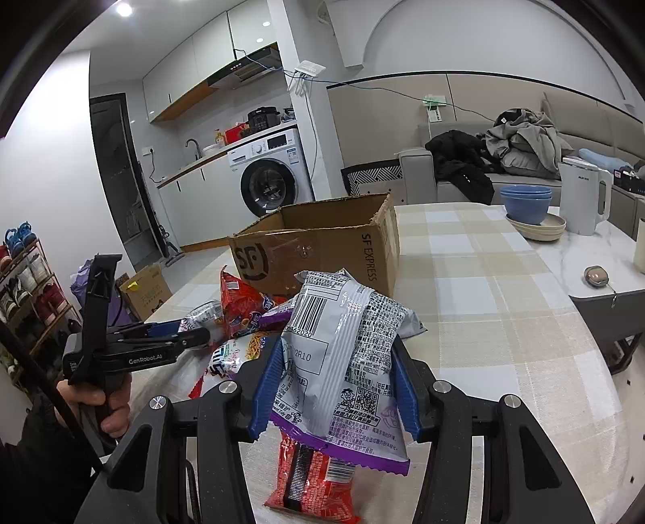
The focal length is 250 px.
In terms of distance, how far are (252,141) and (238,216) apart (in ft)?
2.495

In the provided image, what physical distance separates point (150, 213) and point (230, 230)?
1268 millimetres

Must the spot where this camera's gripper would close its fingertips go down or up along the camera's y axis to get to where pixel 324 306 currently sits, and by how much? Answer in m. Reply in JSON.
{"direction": "up", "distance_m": 0.024}

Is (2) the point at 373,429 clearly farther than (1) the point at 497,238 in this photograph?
No

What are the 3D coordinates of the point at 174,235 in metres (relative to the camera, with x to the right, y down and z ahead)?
(-2.063, -0.571, 2.684)

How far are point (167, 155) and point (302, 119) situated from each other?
6.990ft

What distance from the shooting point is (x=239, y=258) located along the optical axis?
31.5 centimetres

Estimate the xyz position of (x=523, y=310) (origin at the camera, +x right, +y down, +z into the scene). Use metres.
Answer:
(0.230, 0.037, 0.233)

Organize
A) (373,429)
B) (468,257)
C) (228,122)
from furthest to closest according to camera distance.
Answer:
(228,122) > (468,257) > (373,429)

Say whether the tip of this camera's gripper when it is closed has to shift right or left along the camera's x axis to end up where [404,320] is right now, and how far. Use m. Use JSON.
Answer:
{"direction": "right", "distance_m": 0.033}

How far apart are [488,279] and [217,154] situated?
2.390 m

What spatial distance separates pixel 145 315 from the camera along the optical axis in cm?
133.6

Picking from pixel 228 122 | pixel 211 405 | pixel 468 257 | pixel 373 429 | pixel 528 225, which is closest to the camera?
pixel 211 405

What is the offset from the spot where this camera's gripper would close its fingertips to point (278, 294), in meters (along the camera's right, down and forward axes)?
(-0.076, -0.017, 0.198)

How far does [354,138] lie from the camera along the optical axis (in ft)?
6.643

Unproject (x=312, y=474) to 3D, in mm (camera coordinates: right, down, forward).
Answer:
(-14, 126, 123)

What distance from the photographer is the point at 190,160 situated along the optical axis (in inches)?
102.03

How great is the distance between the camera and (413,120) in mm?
1780

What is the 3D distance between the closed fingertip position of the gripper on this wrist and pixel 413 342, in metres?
0.145

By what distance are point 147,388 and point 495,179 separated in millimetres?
1822

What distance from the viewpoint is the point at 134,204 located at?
244.6 cm

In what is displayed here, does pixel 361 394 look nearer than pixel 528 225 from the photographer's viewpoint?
Yes

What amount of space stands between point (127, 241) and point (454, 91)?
4.118m

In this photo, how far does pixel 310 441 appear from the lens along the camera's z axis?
3.56 inches

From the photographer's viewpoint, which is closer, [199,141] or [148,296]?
[148,296]

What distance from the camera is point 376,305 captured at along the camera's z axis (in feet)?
0.375

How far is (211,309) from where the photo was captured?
0.276 metres
